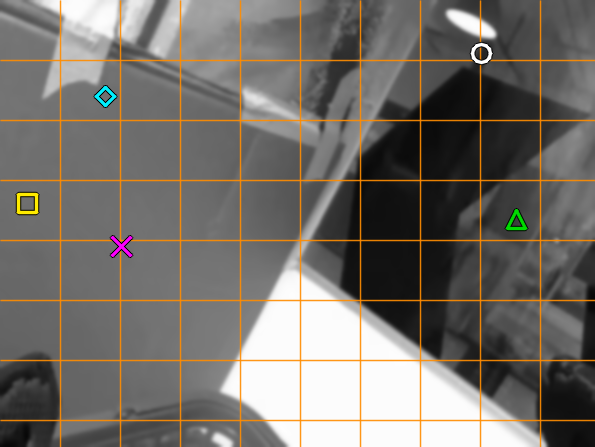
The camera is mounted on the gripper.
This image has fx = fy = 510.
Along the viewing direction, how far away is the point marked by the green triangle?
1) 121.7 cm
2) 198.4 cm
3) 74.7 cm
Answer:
3
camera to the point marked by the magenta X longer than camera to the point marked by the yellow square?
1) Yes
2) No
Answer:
1
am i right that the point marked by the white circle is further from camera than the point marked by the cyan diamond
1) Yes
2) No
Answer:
1
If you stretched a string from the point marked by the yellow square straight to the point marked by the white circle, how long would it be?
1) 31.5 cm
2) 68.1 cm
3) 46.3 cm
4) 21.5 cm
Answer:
2
